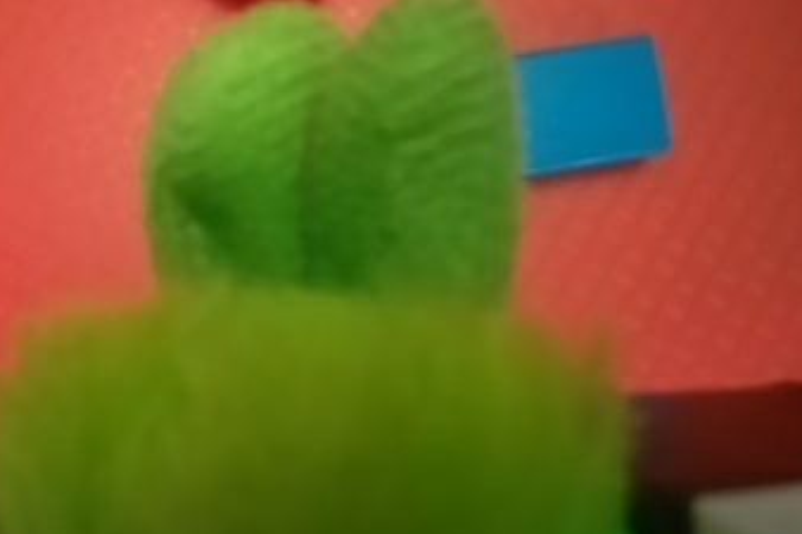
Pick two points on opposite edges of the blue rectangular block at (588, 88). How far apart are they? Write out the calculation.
True span ≈ 2.9 cm
Endpoints: (581, 47), (601, 164)
Span in pixels = √((601 - 581)² + (164 - 47)²) = 119 px
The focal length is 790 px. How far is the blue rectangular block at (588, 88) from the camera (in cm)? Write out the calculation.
Depth = focal length × true span / span in pixels = 790 × 2.9 / 119 = 19.3 cm
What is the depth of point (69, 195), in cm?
20.6
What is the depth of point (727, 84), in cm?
20.3
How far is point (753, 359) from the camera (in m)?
0.205
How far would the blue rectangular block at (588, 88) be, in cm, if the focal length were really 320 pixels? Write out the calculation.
Depth = focal length × true span / span in pixels = 320 × 2.9 / 119 = 7.8 cm
